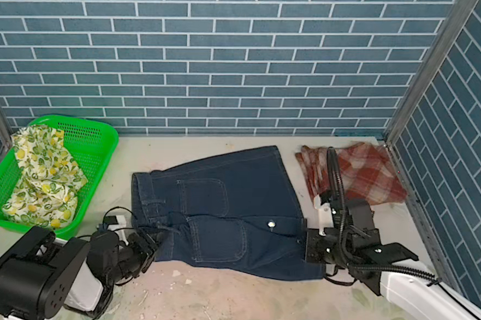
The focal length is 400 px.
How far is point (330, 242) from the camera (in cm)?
75.5
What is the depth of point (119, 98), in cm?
117.3
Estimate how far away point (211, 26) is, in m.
1.00
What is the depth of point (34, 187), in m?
1.05
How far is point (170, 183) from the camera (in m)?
1.12
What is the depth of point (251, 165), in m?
1.17
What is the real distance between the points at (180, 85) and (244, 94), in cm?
18.7
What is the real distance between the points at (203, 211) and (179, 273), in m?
0.18
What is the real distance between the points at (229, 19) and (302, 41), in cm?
19.8
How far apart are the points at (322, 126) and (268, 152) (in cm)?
21.8
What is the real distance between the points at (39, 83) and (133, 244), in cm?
56.3
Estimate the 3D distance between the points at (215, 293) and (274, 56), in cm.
62.3
